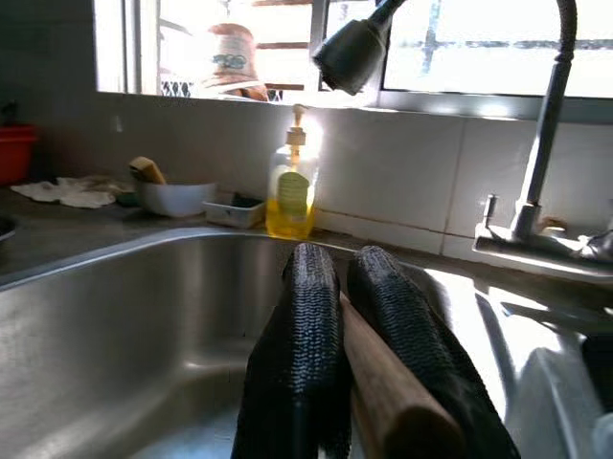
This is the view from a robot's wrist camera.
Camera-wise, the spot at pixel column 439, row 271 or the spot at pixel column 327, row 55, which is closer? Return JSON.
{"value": "spot at pixel column 327, row 55"}
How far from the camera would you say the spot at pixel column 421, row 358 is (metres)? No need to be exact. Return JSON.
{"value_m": 0.06}
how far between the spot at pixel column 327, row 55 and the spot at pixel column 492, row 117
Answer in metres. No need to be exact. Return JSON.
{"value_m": 0.29}
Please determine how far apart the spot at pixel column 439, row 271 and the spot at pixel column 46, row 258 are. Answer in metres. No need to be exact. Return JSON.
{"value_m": 0.44}
